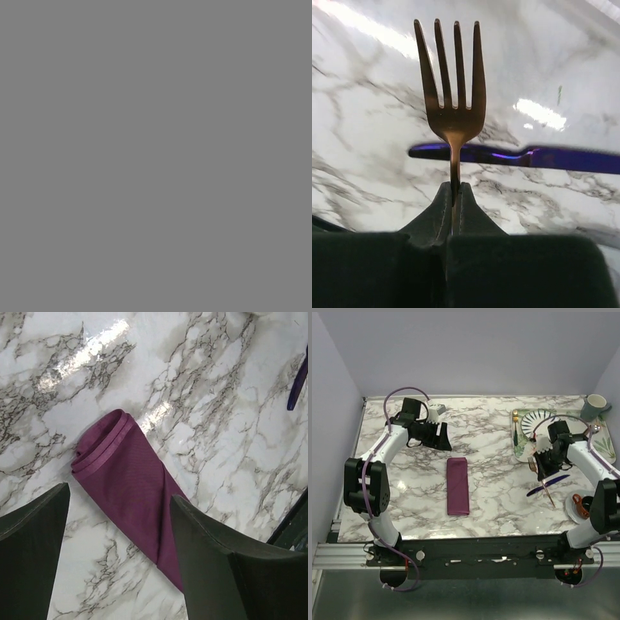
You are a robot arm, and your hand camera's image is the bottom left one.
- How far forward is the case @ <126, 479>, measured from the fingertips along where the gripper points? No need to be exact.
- approximately 8 cm
